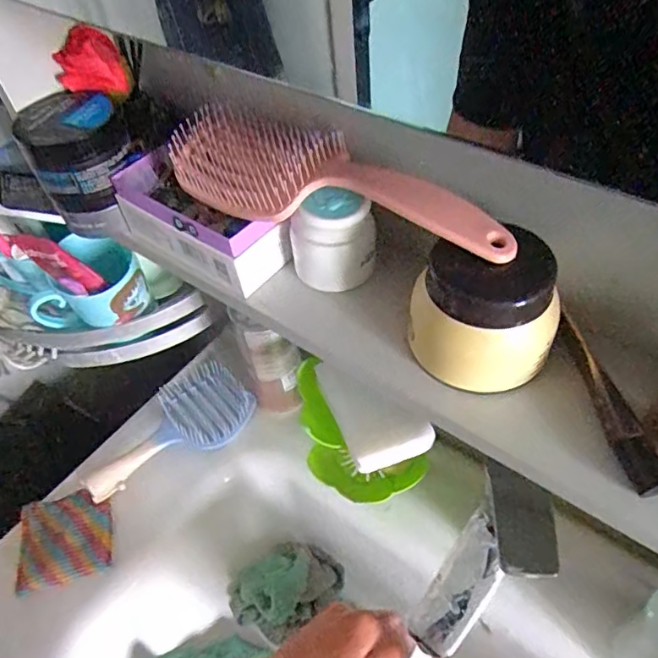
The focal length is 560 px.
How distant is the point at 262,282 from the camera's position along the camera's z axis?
1.264 feet

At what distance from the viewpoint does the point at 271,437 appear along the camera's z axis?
1.968 feet

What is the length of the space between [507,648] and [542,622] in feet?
0.131

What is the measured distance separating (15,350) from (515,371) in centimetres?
50.3

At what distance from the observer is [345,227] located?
0.338 metres

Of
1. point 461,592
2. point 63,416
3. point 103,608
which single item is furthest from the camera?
point 63,416

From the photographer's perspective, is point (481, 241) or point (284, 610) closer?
point (481, 241)

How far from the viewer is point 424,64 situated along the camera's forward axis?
1124 mm

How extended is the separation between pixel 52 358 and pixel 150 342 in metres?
0.102

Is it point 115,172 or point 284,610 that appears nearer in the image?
point 115,172

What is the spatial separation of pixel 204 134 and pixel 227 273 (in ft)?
0.320

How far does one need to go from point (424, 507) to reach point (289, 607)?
0.169 meters

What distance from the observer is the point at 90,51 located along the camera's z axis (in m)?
0.378

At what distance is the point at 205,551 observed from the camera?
57.4 cm

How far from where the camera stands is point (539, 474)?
0.291 m

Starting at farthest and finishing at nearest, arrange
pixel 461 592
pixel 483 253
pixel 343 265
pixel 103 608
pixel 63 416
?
pixel 63 416 → pixel 103 608 → pixel 461 592 → pixel 343 265 → pixel 483 253

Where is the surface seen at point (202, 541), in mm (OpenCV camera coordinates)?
(-130, 218, 571)

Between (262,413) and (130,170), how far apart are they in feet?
0.999

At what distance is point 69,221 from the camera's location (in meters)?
0.415

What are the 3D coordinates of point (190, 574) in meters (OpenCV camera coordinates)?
(-0.141, 0.251, 0.568)

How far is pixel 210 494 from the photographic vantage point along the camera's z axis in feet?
1.891

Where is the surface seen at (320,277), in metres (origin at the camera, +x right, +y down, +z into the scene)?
(-0.005, -0.034, 0.368)

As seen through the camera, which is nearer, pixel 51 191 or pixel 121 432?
pixel 51 191
